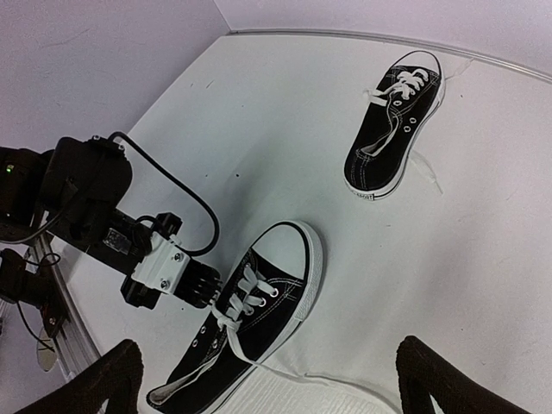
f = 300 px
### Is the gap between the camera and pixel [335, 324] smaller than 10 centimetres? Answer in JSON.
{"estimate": false}

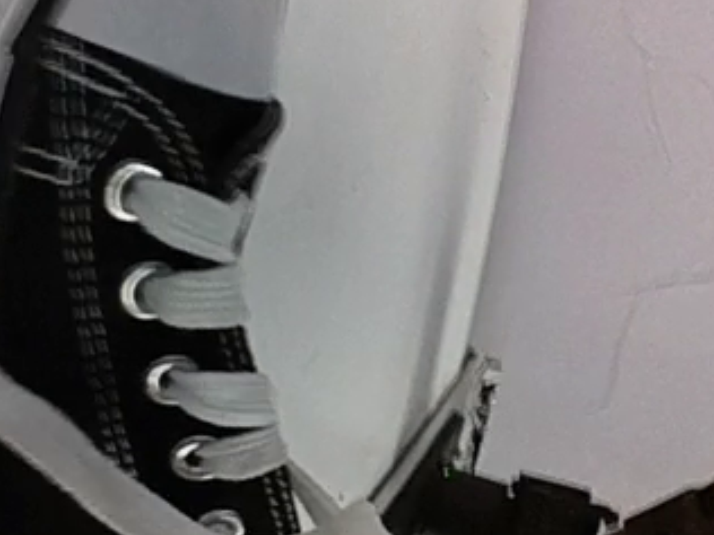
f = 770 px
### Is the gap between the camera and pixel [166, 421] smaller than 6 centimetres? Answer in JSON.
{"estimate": false}

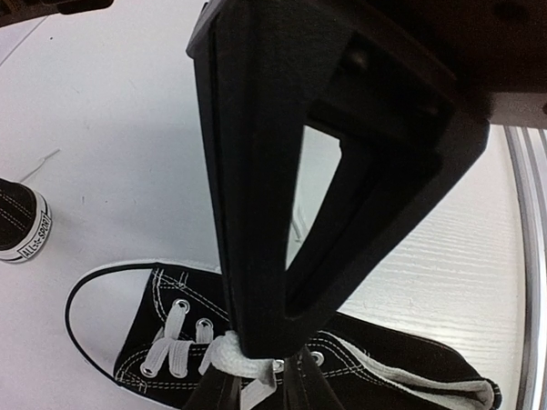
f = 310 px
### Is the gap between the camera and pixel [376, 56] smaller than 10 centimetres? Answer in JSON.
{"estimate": true}

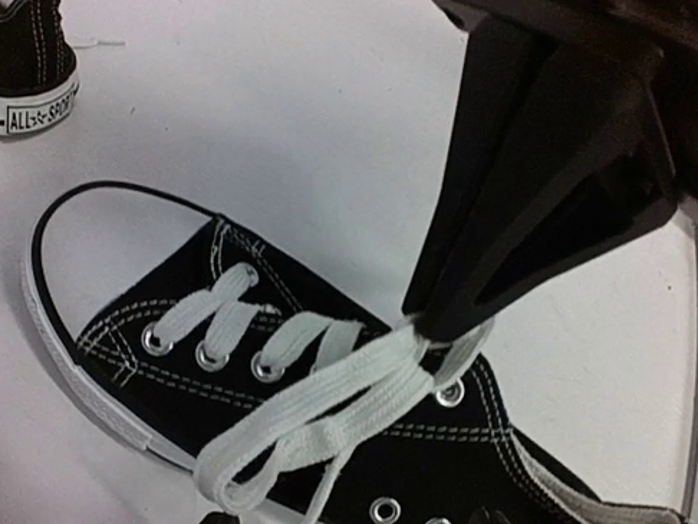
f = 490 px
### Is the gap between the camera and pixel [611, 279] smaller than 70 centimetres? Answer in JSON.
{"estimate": true}

